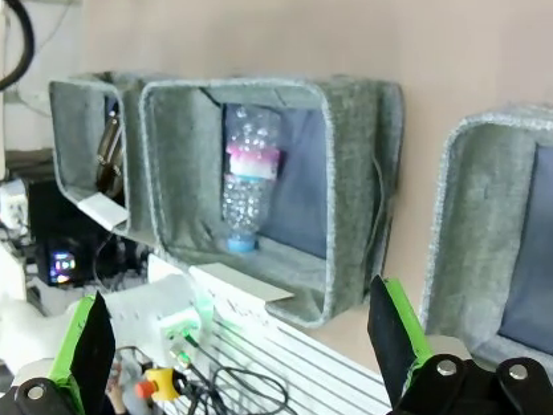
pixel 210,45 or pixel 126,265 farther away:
pixel 126,265
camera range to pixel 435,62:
40 cm
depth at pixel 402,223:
45 cm
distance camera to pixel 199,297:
93 cm
